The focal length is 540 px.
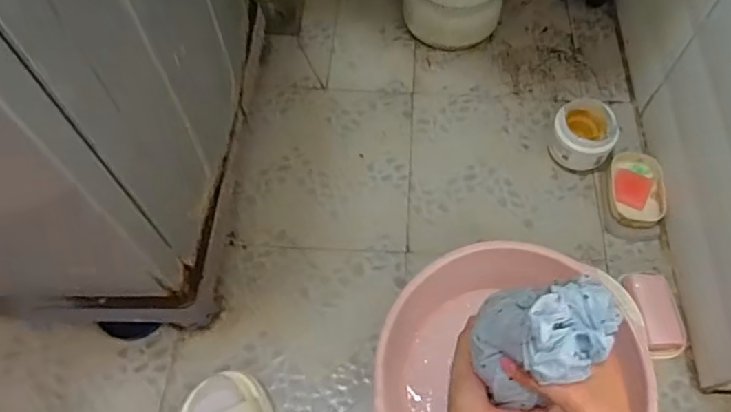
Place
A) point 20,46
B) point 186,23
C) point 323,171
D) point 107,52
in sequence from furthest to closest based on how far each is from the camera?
1. point 323,171
2. point 186,23
3. point 107,52
4. point 20,46

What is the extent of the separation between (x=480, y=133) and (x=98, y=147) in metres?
0.614

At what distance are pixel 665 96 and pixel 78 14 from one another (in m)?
0.789

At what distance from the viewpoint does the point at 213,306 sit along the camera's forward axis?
76.4cm

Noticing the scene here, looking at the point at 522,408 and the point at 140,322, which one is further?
the point at 140,322

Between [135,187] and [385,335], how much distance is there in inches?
11.93

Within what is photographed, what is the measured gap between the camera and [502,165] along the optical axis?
2.848 feet

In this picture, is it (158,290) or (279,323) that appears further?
(279,323)

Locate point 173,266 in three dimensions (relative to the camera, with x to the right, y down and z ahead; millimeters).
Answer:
(-218, 68, 647)

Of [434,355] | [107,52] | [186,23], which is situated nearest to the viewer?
[107,52]

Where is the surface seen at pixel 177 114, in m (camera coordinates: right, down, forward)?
(-0.201, -0.101, 0.603)

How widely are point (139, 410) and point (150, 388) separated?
27 mm

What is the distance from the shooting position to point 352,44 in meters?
1.002

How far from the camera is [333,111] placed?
93.4cm

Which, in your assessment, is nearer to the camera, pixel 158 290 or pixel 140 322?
pixel 158 290

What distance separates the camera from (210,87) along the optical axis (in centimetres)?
69.6

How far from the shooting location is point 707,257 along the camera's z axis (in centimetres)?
68.9

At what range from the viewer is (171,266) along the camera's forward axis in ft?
2.112

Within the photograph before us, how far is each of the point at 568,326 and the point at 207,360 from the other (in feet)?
1.719

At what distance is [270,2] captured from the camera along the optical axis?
3.478ft

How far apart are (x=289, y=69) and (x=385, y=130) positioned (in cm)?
22.1

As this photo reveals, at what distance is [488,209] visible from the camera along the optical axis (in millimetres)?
838

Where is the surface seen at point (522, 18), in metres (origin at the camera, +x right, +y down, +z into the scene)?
(0.317, -0.378, 1.035)
